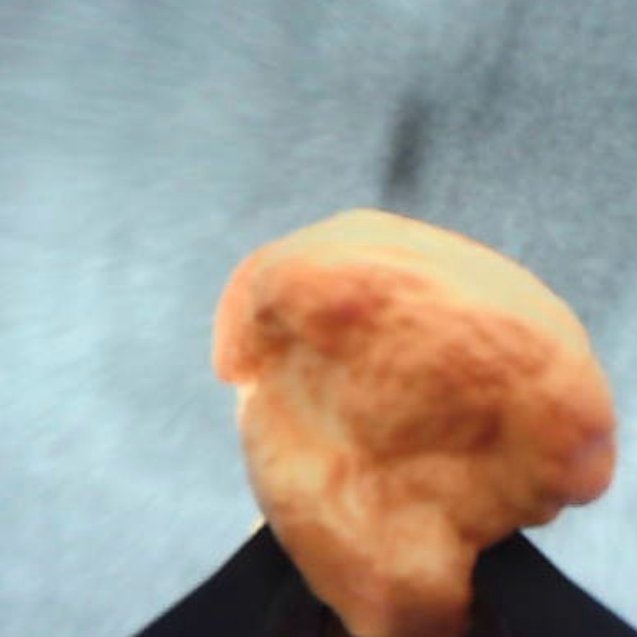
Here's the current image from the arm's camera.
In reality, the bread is 45 millimeters wide.
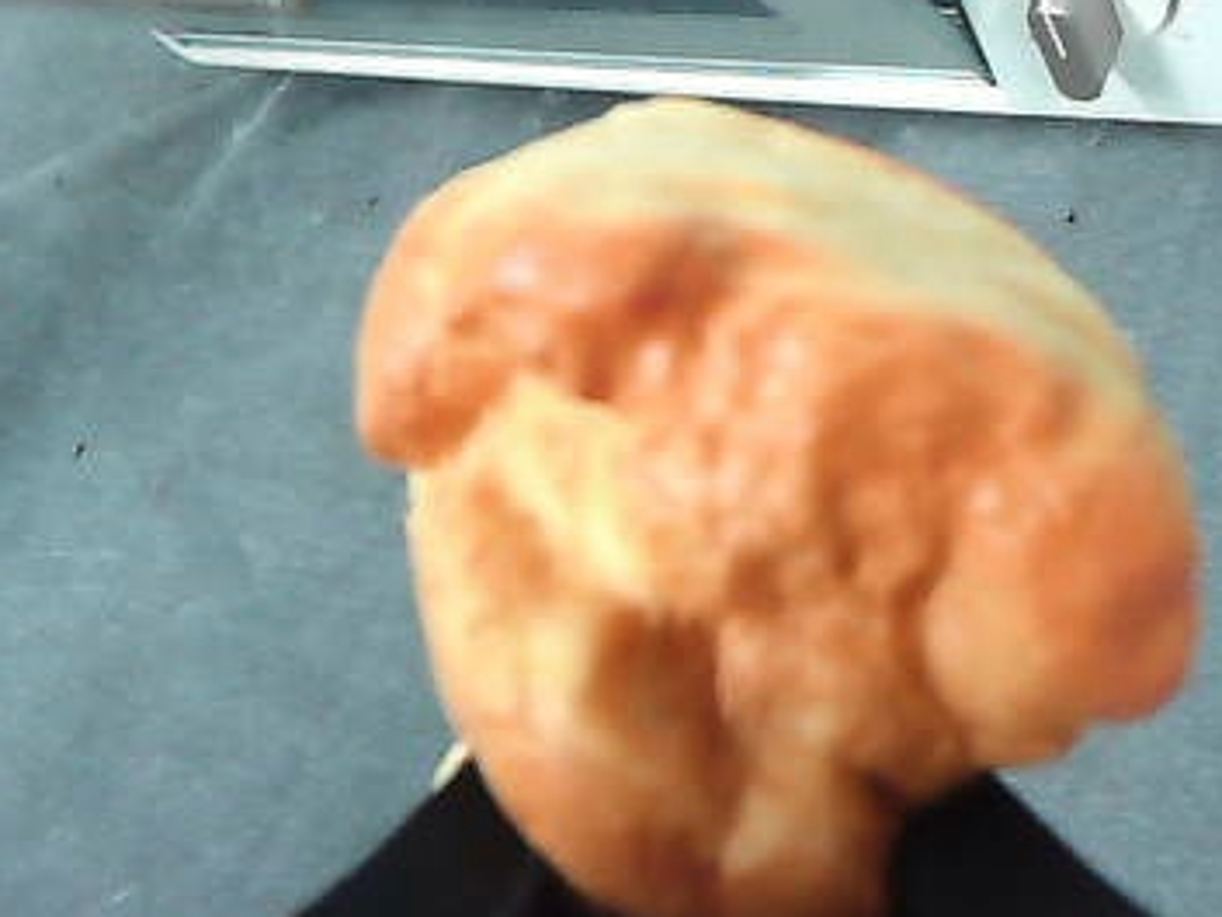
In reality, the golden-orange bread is 46 millimeters wide.
